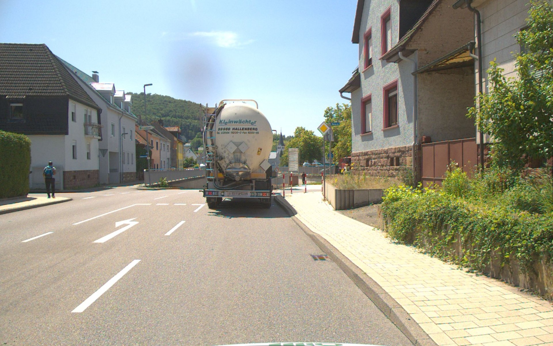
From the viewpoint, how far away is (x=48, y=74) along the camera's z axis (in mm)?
36881

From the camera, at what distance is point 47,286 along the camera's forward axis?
615cm

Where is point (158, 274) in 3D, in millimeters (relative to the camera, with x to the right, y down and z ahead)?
(-1814, 1460, 6872)

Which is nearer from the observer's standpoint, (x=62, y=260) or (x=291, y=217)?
(x=62, y=260)

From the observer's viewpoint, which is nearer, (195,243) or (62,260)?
(62,260)

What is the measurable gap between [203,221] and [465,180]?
7.44 m

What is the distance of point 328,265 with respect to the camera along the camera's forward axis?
24.8 ft

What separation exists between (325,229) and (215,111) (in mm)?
6609

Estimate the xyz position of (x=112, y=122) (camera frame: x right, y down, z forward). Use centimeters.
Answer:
(-1793, -479, 4952)

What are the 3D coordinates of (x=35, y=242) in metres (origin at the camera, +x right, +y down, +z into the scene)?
(-5.07, 1.42, 9.58)

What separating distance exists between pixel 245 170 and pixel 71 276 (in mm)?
9095

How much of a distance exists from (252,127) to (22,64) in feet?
98.1

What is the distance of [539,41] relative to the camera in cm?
758

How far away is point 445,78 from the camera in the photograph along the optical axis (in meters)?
15.8

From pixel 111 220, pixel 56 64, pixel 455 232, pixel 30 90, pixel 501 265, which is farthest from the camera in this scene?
pixel 56 64

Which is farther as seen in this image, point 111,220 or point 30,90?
point 30,90

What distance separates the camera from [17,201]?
19319 mm

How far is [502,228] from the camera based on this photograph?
578 centimetres

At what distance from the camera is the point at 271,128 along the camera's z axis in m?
16.3

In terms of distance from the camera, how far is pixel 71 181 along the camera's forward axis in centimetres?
3643

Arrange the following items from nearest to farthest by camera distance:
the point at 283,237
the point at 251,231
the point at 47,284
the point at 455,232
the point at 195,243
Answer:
1. the point at 47,284
2. the point at 455,232
3. the point at 195,243
4. the point at 283,237
5. the point at 251,231

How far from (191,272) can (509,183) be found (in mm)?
7046

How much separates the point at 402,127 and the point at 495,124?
9.53 metres
